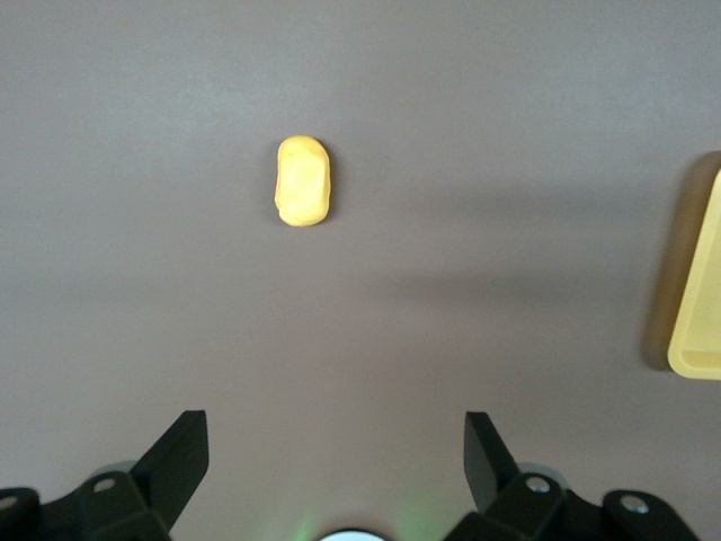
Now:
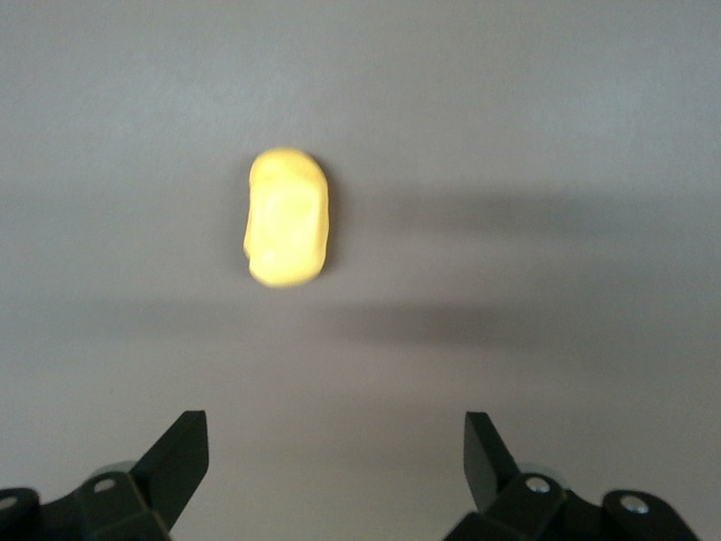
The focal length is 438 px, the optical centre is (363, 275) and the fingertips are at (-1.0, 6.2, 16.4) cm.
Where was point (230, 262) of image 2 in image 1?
[263, 213]
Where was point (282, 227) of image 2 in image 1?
[301, 186]
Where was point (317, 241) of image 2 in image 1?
[323, 196]
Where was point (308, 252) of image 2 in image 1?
[317, 203]
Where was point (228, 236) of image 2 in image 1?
[263, 193]
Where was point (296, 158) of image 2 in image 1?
[309, 141]
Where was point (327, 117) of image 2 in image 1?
[327, 114]
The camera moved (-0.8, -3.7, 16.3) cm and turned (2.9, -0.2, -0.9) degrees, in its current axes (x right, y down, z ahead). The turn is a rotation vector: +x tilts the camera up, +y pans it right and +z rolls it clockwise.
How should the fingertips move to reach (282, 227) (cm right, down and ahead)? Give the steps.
Match in image 1: (301, 186)
Lens distortion: small
With the camera's turn undone = (301, 186) rotated by (-2.9, 0.2, 0.9) degrees = (304, 208)
Shift in x = 304 - 282 = 22 px
Pixels from centre = 304 - 363 = -59 px
Depth = (focal length * move right - pixels from centre * move ahead) / shift = (438 * (-0.8) - (-59) * 16.3) / 22 = (-350.4 - (-961.7)) / 22 = 611.3 / 22 = 27.8 cm
Right of the camera = (x - centre x) * depth / focal length = (282 - 363) * 27.8 / 438 = -5.1 cm
Down from the camera = (y - centre y) * depth / focal length = (227 - 275) * 27.8 / 438 = -3.0 cm
From the fingertips = (right, down, depth) - fingertips = (-5.1, -3.0, 27.8) - (-1.0, 6.2, 16.4) = (-4.1, -9.2, 11.4) cm
Between the fingers? no
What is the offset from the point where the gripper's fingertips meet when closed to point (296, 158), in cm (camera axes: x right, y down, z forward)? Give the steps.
Match in image 1: (309, 141)
Lens distortion: small
With the camera's turn undone = (309, 141) rotated by (-2.9, 0.2, 0.9) degrees = (313, 164)
Shift in x = 313 - 296 = 17 px
Pixels from centre = 313 - 363 = -50 px
Depth = (focal length * move right - pixels from centre * move ahead) / shift = (438 * (-0.8) - (-50) * 16.3) / 17 = (-350.4 - (-815)) / 17 = 464.6 / 17 = 27.3 cm
Right of the camera = (x - centre x) * depth / focal length = (296 - 363) * 27.3 / 438 = -4.2 cm
Down from the camera = (y - centre y) * depth / focal length = (158 - 275) * 27.3 / 438 = -7.3 cm
From the fingertips = (right, down, depth) - fingertips = (-4.2, -7.3, 27.3) - (-1.0, 6.2, 16.4) = (-3.2, -13.5, 10.9) cm
Between the fingers? no
